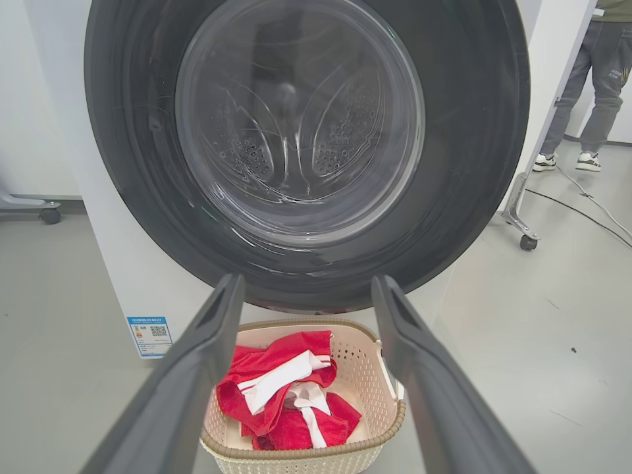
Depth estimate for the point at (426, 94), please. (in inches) Close to 12.4 in.
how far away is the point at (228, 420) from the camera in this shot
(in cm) Depth: 49.0 cm.
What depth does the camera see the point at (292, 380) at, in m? It's 0.440 m away.
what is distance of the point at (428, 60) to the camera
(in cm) Somewhere near 30.0 cm.
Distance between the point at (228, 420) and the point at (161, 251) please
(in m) It's about 0.272 m.
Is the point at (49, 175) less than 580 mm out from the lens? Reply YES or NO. NO
